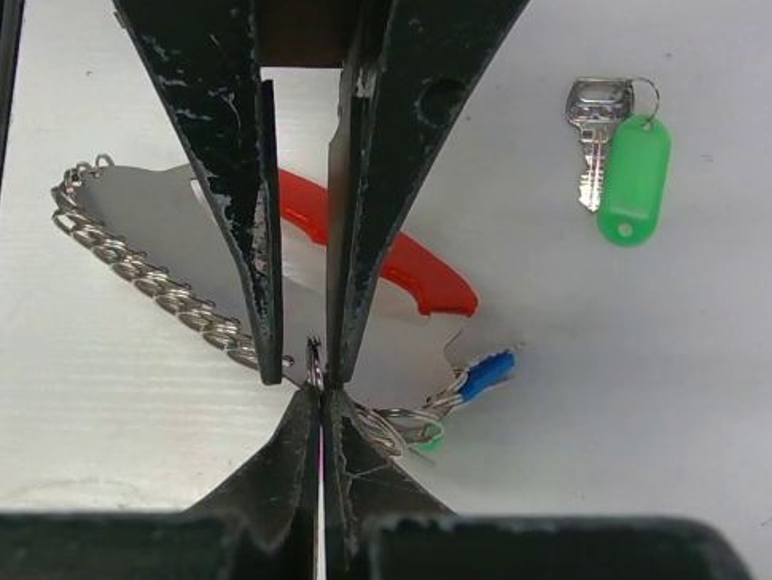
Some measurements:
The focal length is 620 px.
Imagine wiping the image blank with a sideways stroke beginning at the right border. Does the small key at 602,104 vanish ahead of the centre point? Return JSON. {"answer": "yes"}
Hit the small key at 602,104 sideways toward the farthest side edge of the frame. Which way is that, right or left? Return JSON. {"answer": "left"}
